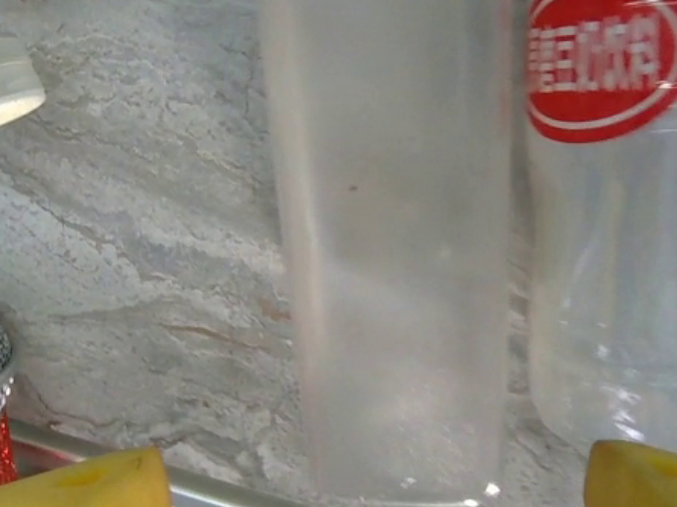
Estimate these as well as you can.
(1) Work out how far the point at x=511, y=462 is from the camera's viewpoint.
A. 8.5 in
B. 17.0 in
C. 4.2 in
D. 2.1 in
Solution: A
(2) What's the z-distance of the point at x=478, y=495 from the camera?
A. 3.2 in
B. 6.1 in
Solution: B
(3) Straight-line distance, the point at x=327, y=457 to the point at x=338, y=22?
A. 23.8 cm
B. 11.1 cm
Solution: B
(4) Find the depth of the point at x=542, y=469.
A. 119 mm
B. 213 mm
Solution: B
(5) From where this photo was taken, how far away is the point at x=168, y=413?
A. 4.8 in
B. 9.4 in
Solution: B
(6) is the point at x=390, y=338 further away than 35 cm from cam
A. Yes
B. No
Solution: B
